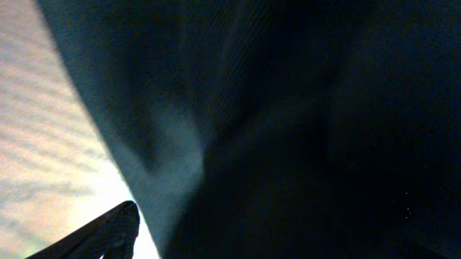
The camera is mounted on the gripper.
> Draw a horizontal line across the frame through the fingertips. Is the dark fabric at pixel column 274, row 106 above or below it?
above
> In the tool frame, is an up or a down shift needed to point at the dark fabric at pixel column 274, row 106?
up
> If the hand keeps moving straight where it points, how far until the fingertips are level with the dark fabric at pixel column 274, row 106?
roughly 19mm
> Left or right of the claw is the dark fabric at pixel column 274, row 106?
right
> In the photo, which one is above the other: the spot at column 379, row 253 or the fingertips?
the fingertips
